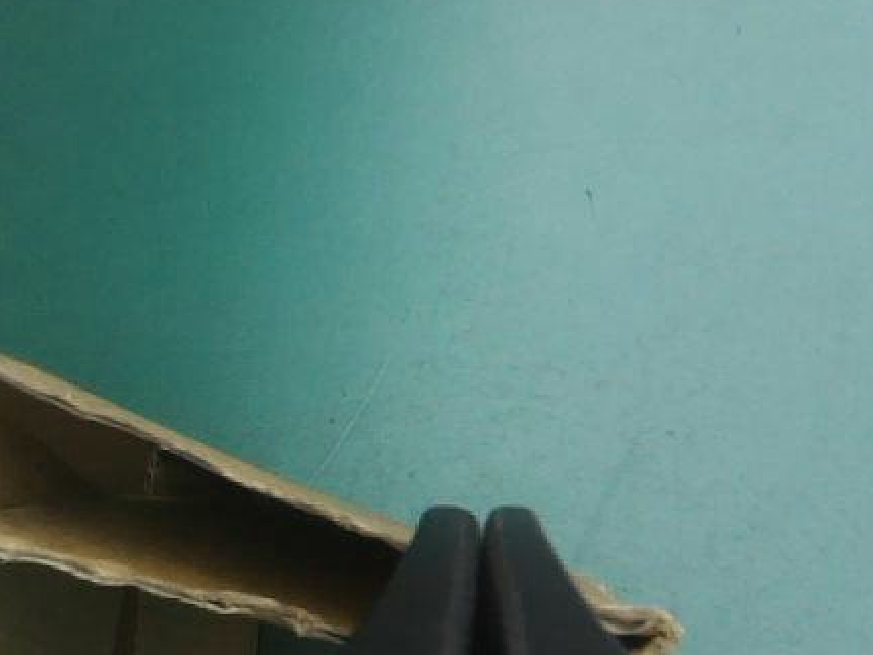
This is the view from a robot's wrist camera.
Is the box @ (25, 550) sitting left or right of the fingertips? left
